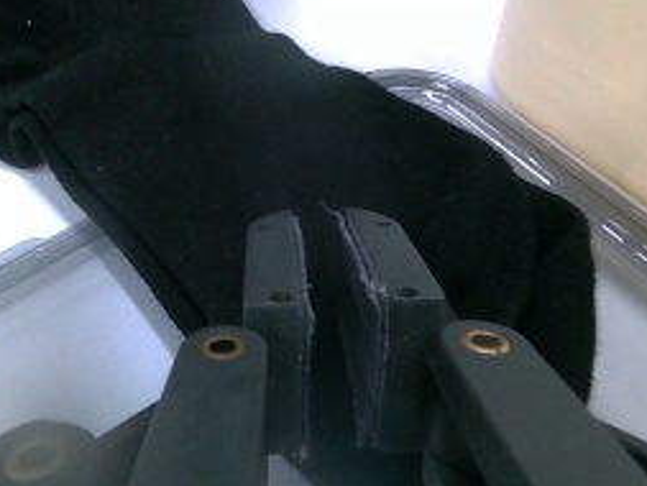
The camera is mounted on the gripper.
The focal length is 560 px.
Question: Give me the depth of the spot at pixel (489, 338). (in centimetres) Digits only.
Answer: 7.0

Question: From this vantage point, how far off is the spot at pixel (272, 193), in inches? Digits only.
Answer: 4.8

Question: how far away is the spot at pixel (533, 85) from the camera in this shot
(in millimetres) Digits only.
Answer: 155

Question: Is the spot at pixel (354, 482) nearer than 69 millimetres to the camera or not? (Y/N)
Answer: N

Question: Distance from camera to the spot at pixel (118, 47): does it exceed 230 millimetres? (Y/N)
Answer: N

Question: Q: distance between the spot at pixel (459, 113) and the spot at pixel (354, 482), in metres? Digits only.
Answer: 0.111

